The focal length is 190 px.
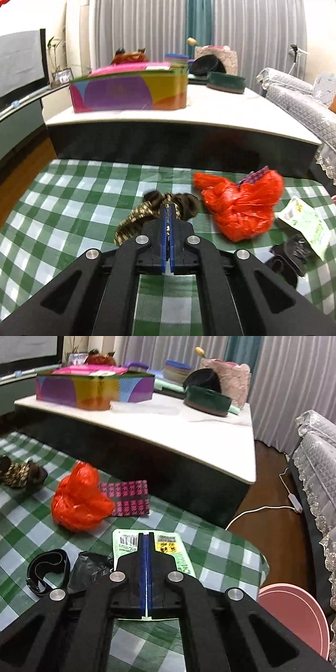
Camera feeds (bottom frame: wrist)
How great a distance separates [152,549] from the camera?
10.4cm

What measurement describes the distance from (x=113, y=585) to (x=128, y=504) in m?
0.215

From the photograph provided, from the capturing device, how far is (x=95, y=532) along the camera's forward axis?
0.816 feet

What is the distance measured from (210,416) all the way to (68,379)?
35.8 centimetres

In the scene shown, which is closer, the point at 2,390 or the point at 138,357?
the point at 2,390

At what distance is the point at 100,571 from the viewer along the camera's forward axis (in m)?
0.192

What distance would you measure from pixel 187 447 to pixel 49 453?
0.987 ft

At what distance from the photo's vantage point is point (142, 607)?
6.8cm

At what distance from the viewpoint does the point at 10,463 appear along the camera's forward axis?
19.0 cm

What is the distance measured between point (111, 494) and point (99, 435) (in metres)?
0.108

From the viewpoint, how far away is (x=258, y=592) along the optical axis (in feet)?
0.751

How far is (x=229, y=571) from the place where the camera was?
0.816ft

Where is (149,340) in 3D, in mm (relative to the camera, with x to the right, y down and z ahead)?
(-144, -1813, 1560)

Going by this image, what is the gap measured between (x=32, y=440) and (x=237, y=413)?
0.652 m

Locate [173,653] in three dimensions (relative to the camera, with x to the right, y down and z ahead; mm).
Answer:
(11, 156, 156)

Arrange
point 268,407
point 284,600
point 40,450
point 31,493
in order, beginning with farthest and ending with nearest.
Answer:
1. point 268,407
2. point 40,450
3. point 284,600
4. point 31,493

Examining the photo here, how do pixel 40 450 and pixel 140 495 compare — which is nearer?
pixel 140 495

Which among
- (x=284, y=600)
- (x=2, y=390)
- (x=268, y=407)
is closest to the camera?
(x=284, y=600)

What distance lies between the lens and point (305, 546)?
78.4cm

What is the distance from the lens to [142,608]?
0.068m

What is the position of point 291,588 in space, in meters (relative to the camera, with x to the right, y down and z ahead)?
(0.235, 0.158, 0.278)

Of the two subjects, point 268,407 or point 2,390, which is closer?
point 2,390

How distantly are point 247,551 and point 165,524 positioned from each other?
0.454 feet
